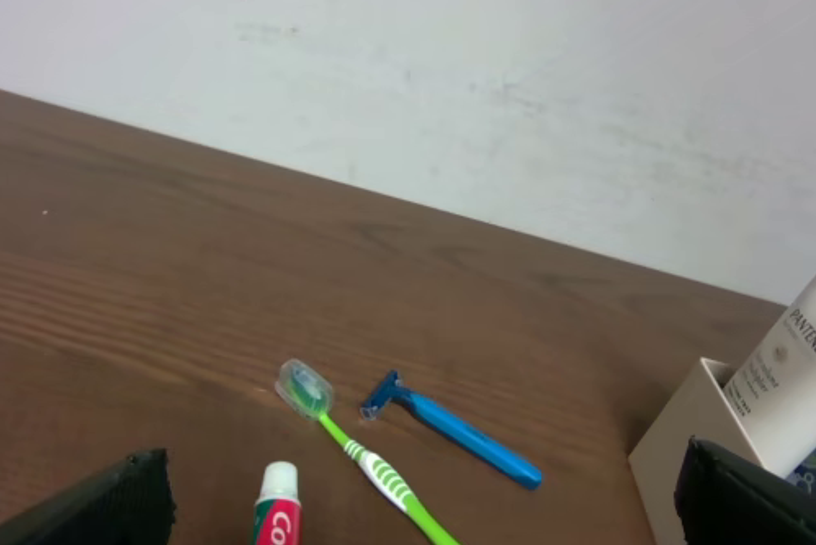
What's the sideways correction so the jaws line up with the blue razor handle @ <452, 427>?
Right 23 mm.
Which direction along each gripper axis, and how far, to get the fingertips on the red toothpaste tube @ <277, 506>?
Left 62 mm, down 123 mm, forward 100 mm.
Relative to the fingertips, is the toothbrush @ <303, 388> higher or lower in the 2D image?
Higher.
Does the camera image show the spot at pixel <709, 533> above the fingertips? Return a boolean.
False.
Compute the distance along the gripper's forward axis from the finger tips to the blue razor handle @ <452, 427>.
About 181 mm.
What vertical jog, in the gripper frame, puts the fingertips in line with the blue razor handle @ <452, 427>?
Down 148 mm.
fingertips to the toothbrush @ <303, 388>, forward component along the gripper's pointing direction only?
About 185 mm.
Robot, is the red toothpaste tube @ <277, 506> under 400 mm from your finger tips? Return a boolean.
True
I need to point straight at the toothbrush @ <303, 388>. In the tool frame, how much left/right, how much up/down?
Left 66 mm, down 121 mm.
